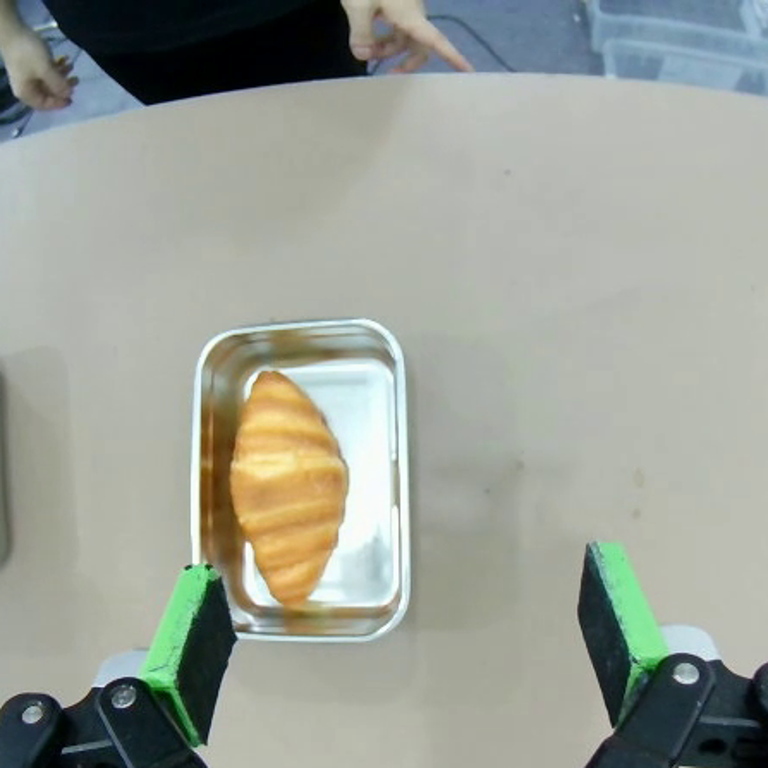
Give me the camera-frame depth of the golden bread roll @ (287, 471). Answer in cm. 35.7 centimetres
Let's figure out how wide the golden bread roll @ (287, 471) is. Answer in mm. 68 millimetres
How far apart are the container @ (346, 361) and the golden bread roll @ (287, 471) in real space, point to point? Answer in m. 0.088 metres
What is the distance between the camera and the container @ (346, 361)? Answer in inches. 15.9 inches
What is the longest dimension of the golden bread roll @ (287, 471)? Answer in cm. 14.0 centimetres
